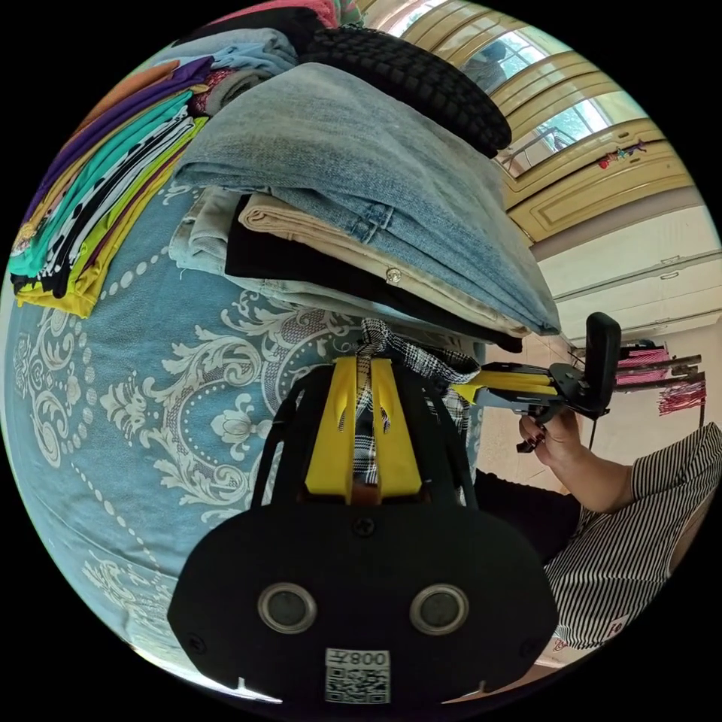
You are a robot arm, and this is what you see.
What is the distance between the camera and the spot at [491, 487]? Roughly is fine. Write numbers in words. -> thirty-one centimetres
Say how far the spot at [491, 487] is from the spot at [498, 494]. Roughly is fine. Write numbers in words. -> two centimetres
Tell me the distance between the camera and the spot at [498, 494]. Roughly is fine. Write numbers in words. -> twenty-nine centimetres
